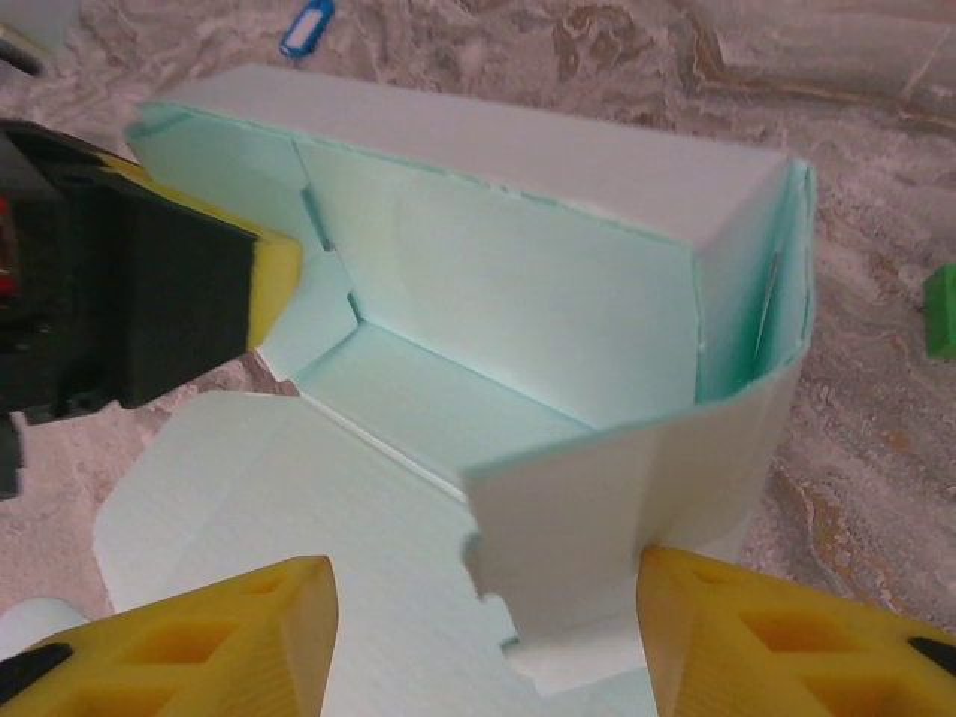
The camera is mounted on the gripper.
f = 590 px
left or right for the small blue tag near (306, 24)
left
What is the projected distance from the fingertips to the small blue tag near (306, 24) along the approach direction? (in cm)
35.3
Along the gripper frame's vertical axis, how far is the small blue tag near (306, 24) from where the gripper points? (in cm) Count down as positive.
-10.8
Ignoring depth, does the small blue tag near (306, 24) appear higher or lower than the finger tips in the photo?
higher
